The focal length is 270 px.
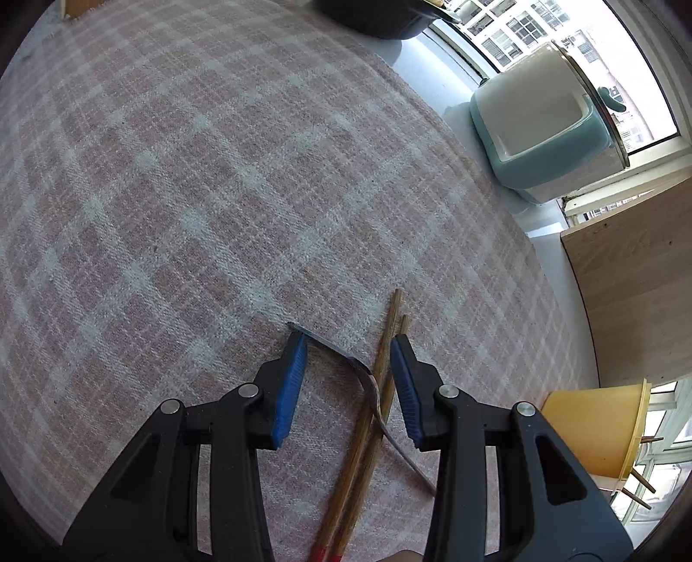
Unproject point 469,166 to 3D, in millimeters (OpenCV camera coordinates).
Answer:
(115, -99, 216)

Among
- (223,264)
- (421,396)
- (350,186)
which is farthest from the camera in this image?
(350,186)

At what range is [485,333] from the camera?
186 millimetres

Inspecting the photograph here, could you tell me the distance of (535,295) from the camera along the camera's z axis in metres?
0.233

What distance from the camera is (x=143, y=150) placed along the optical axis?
10.3cm

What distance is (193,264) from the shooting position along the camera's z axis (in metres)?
0.111

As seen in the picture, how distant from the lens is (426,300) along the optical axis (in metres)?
0.164

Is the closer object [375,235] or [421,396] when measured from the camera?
[421,396]

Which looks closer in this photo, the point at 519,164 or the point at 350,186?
the point at 350,186

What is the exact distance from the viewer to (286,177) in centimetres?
13.8

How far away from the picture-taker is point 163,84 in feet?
0.360

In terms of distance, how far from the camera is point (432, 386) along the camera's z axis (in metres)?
0.080

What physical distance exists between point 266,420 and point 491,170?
28.7cm

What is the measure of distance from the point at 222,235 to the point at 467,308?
0.545ft

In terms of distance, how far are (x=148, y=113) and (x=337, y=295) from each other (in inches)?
6.37

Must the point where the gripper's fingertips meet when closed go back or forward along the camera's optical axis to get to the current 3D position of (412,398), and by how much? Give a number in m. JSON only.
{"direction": "back", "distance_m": 0.055}

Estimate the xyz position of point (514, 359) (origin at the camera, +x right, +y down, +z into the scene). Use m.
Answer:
(0.154, 0.080, 0.201)

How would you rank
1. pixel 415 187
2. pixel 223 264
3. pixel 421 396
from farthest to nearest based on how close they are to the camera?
1. pixel 415 187
2. pixel 223 264
3. pixel 421 396

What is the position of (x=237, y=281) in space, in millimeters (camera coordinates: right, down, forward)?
(-52, 4, 119)

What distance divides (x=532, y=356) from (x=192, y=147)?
33.2 centimetres

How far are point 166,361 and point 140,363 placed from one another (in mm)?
14

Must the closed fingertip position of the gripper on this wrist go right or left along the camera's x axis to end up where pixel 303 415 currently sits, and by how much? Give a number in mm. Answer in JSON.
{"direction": "left", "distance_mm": 22}

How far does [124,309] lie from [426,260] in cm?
17.7

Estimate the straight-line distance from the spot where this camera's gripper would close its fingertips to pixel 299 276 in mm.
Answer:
41

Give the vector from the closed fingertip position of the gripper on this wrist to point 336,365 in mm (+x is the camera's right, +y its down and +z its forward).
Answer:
(-5, 13, 2)

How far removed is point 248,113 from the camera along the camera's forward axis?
13.4 cm

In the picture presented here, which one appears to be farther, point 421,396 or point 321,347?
point 321,347
